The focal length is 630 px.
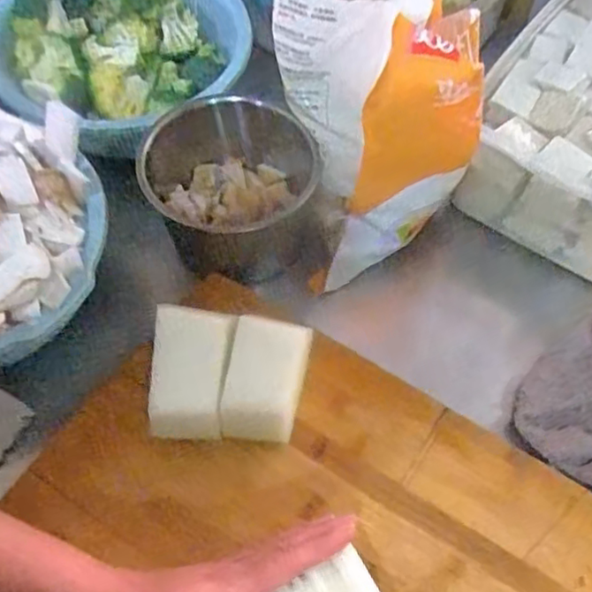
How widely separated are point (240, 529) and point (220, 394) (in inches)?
3.71

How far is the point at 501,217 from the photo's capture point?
54.7 cm

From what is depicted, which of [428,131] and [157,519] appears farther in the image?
[428,131]

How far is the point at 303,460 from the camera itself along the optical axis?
43.4cm

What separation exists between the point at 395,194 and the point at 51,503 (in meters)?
0.335

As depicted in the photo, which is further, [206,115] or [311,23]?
[206,115]

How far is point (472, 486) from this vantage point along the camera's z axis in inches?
16.76

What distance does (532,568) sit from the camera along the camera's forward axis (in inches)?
15.60

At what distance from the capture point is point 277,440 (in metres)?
0.439

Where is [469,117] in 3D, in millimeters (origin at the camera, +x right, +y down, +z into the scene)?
(127, -129, 463)

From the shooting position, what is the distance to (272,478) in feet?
1.412

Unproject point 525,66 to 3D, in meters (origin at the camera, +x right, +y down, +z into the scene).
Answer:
(0.203, -0.201, 0.563)

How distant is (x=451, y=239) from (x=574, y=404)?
8.27 inches

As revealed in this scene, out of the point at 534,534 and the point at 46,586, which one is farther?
the point at 534,534

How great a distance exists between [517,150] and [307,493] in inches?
12.25

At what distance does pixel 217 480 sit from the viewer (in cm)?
43.2

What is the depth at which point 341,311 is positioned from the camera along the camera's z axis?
21.95 inches

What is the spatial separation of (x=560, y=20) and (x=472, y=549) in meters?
0.479

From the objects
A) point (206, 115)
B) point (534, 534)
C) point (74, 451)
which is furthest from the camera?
point (206, 115)

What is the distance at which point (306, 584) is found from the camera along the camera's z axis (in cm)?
34.7

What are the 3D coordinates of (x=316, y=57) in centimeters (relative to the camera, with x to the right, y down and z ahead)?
(1.5, -15.6, 43.8)

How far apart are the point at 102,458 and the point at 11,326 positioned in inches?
4.17

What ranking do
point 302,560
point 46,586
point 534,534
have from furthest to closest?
point 534,534
point 302,560
point 46,586
